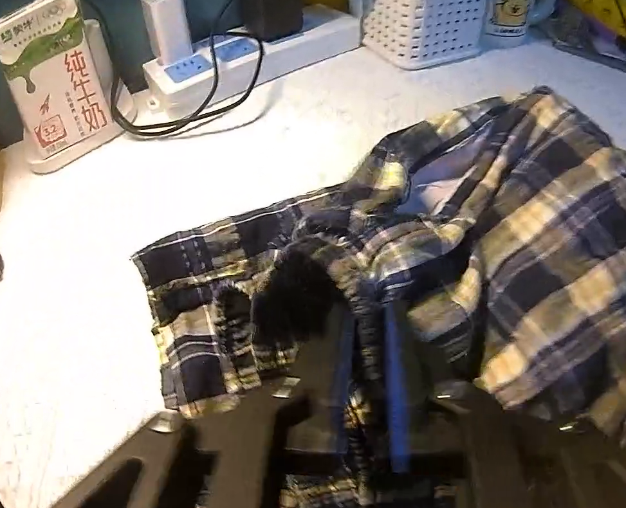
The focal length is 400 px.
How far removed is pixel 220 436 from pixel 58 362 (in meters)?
0.14

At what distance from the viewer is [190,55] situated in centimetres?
28.0

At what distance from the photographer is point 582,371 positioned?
0.10 meters

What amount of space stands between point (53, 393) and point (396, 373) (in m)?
0.17

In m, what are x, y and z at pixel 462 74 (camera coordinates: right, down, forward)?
(0.125, -0.152, 0.294)

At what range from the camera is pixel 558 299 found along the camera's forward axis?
0.12m

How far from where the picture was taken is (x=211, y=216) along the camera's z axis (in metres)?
0.22

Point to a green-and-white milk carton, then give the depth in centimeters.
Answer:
(51, 76), 20.4 centimeters

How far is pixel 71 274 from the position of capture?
0.643 feet

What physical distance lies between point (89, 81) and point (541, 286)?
11.28 inches

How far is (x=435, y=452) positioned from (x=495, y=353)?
0.07 meters

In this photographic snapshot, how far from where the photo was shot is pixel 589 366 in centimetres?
10.1

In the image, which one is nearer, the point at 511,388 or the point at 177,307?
the point at 511,388

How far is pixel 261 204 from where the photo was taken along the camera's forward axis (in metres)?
0.22

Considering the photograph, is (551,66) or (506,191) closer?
(506,191)

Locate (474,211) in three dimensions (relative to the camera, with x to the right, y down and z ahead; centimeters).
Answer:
(6.6, -1.7, 15.2)

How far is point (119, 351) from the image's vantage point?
171 mm

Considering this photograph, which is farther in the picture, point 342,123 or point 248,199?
point 342,123
